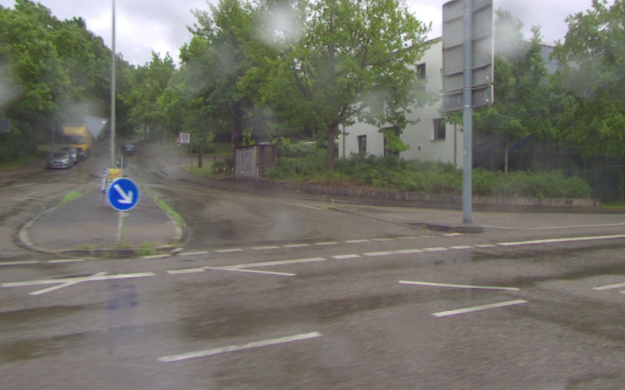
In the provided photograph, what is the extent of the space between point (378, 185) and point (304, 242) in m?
18.5

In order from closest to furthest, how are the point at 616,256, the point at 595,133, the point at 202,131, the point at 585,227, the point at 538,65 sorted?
the point at 616,256, the point at 585,227, the point at 538,65, the point at 595,133, the point at 202,131

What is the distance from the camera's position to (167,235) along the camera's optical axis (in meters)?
10.1

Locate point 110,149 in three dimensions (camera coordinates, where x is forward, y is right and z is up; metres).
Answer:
(18.49, -7.11, 1.54)

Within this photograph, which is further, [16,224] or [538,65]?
[538,65]

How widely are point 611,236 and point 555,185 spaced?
15.2 metres

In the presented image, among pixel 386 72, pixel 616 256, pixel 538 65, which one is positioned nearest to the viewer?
pixel 616 256

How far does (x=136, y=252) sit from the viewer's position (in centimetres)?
969

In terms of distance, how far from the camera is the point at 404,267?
26.4 feet

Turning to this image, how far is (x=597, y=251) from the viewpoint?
10057mm

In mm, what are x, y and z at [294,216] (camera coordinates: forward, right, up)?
(15716, -529, -614)

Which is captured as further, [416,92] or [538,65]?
[416,92]

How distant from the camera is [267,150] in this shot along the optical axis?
35.3m

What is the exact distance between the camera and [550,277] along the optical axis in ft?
24.8

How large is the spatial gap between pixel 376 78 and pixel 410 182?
8129 mm

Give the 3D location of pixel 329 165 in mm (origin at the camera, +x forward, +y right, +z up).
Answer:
(31455, 997, 1722)

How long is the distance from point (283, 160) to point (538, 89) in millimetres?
18679

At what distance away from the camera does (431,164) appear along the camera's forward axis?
94.7ft

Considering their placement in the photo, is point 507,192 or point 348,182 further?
point 348,182

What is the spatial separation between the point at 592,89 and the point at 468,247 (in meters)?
20.3

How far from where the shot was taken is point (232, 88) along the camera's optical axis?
36.3m

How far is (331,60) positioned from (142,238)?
21.7 m

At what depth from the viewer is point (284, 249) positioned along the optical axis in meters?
9.60
